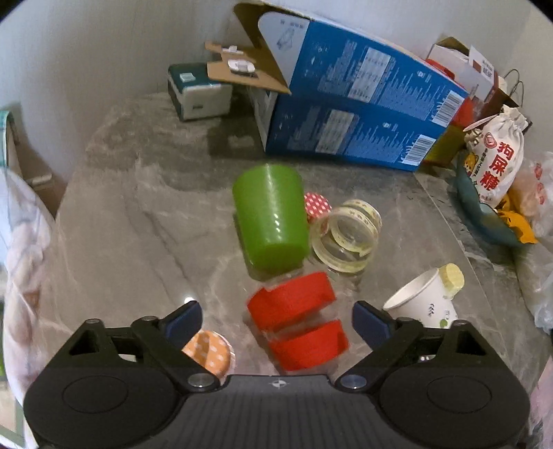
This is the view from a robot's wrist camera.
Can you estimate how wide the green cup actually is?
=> 6.3cm.
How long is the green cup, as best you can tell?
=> 10.5cm.
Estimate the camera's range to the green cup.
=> 22.6cm.
